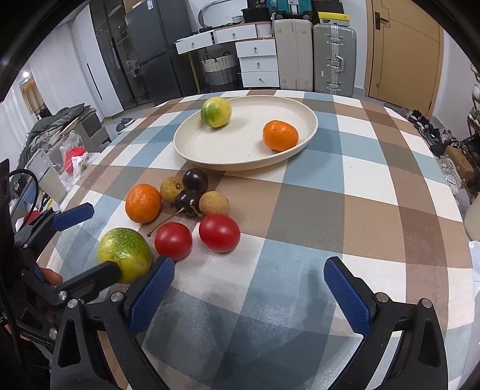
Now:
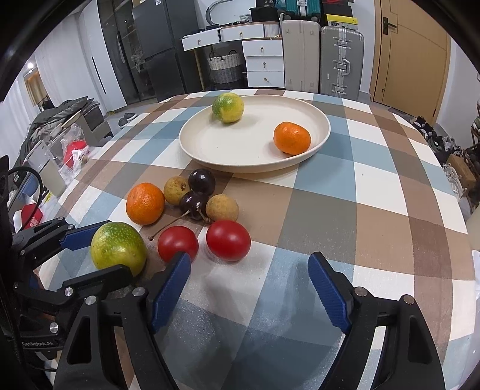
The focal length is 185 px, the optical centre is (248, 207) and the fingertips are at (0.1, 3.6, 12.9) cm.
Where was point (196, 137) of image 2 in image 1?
[189, 139]
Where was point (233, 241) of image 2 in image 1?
[224, 233]
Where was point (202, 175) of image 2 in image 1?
[194, 174]
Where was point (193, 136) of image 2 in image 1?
[187, 138]
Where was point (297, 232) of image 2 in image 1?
[286, 224]
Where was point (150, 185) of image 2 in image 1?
[147, 186]
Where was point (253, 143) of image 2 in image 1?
[244, 142]
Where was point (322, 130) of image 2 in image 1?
[310, 126]
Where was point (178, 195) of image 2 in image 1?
[173, 193]
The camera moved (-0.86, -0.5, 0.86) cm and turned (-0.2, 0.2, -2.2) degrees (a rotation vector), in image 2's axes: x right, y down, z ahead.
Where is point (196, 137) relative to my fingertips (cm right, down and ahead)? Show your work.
Match in image 1: (189, 139)
Lens distortion: small
With the camera's turn undone = (189, 139) rotated by (0.2, -0.2, 2.2) degrees = (191, 136)
Shift in x = 191 − 196 = -5 px, too small to triangulate
Depth by eye ≈ 22.3 cm
Right of the camera ≈ -6.9 cm
Down from the camera ≈ -9.2 cm
From the fingertips = (right, down, depth) − fingertips = (-6.9, -9.2, 22.3) − (0.1, 3.6, 12.9) = (-7.0, -12.8, 9.4) cm
Is that point where the fingertips would close? no
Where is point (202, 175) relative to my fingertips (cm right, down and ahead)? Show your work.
Match in image 1: (194, 174)
Lens distortion: small
With the camera's turn undone = (194, 174) rotated by (0.2, -0.2, 2.2) degrees = (195, 171)
Shift in x = 195 − 202 = -7 px, too small to triangulate
Depth by eye ≈ 15.7 cm
Right of the camera ≈ -4.1 cm
Down from the camera ≈ -2.8 cm
From the fingertips = (right, down, depth) − fingertips = (-4.1, -2.8, 15.7) − (0.1, 3.6, 12.9) = (-4.2, -6.4, 2.8) cm
Is that point where the fingertips would close? no
